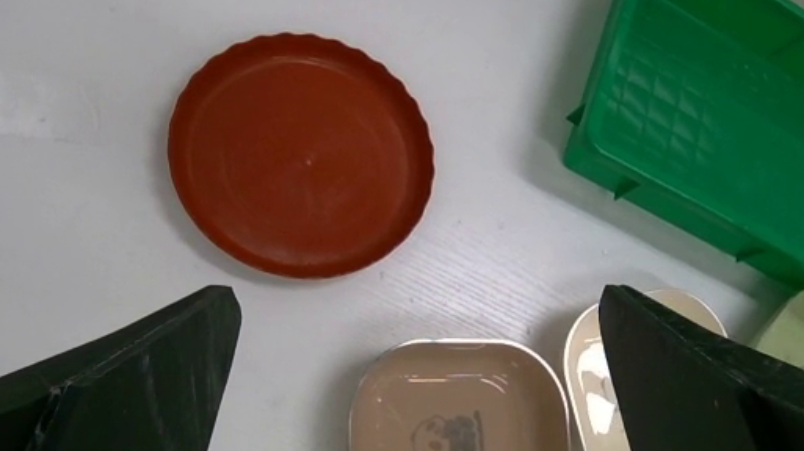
Measure how far the pinkish-brown plate at pixel x=458, y=422 is from the gripper's fingertips. Use centimetres. Return JSON. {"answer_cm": 27.4}
Do we move right or left to line up with the round red plate at pixel x=301, y=147? Return JSON. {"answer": "left"}
How far is it, along the gripper's heading, from the fingertips to the round red plate at pixel x=301, y=147? Use centimetres. Return JSON. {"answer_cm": 22.4}
